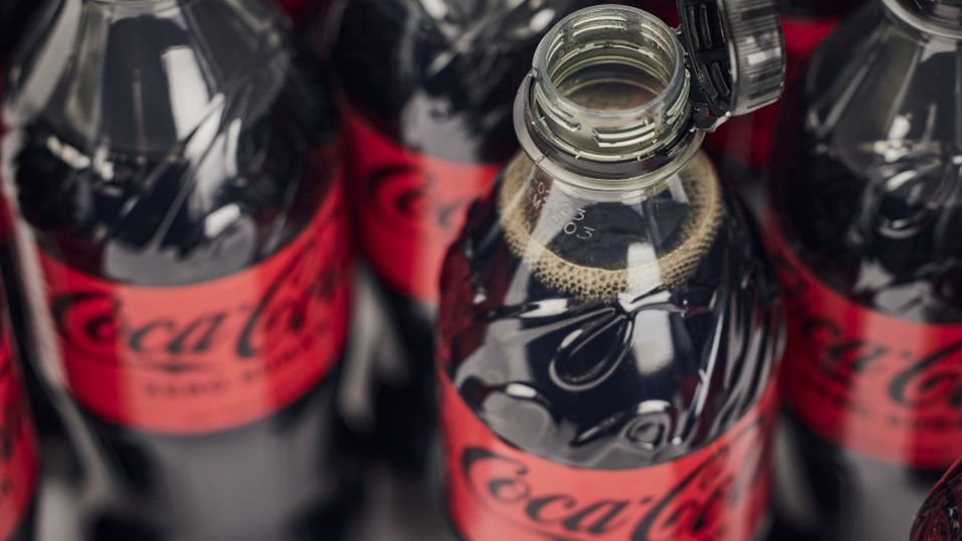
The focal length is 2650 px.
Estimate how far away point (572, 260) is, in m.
0.48
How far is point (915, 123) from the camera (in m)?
0.50
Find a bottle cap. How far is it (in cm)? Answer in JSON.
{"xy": [729, 30], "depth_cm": 45.4}
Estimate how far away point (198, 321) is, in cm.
53.3
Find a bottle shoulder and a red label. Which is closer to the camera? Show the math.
Bottle shoulder: pixel (608, 322), depth ~ 47.9 cm
Red label: pixel (907, 371), depth ~ 53.2 cm
Comparison: 47.9 < 53.2
Closer to the camera: bottle shoulder
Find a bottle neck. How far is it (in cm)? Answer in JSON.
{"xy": [609, 101], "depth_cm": 47.9}
